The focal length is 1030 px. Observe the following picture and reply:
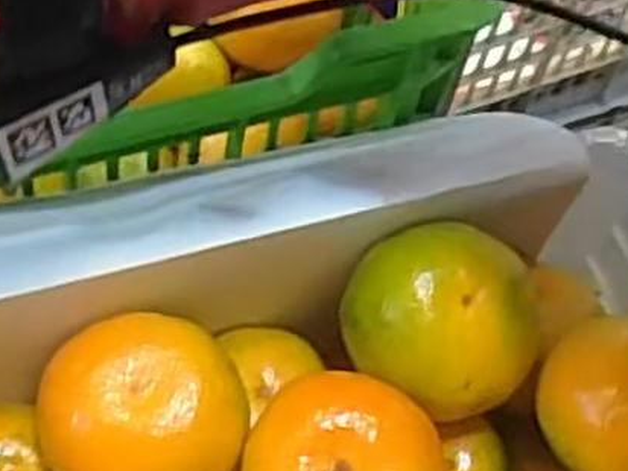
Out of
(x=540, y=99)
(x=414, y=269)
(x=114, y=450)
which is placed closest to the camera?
(x=114, y=450)

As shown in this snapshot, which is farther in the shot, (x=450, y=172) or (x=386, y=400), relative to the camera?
(x=450, y=172)

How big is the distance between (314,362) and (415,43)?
0.140 meters

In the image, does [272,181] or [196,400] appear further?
[272,181]

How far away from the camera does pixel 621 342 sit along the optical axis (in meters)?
0.363

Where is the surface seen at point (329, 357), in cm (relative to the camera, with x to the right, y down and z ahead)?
(0.5, 4.7, 39.9)

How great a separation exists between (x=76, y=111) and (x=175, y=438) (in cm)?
10.7

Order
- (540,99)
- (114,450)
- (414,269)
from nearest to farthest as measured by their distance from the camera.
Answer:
1. (114,450)
2. (414,269)
3. (540,99)

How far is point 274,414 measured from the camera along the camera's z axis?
1.093ft

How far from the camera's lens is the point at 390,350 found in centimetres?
34.9

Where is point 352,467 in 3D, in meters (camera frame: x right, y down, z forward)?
(0.011, 0.069, 0.316)

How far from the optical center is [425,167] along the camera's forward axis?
0.380 meters

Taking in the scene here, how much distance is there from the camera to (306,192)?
0.364 meters

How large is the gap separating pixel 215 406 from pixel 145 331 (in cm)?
3.4

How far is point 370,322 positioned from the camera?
35.0 cm

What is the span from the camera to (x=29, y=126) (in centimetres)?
31.2

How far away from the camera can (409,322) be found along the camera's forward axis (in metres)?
0.347

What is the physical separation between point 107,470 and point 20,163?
0.099 meters

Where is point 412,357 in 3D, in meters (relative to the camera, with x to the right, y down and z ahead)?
(0.032, 0.040, 0.348)

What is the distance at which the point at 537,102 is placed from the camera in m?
0.814

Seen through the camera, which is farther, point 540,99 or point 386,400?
point 540,99

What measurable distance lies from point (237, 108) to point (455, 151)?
9.1 centimetres
